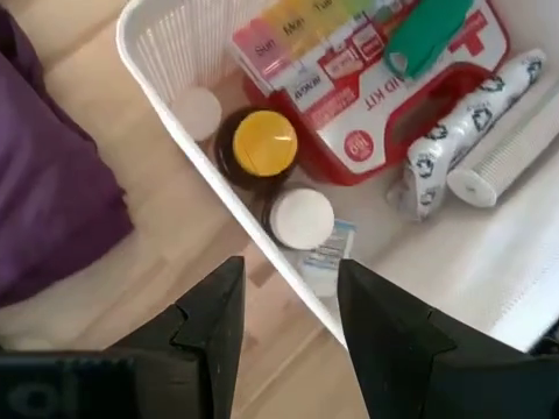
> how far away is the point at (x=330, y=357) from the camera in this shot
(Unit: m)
roughly 0.445 meters
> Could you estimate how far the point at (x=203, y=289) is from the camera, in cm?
roughly 8.3 centimeters
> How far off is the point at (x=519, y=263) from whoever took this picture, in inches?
roughly 11.7 inches
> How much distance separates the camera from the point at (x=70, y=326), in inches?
roughly 14.6 inches
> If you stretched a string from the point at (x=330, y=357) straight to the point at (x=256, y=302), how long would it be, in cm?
roughly 11.4 centimeters
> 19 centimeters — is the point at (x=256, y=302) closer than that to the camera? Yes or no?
no
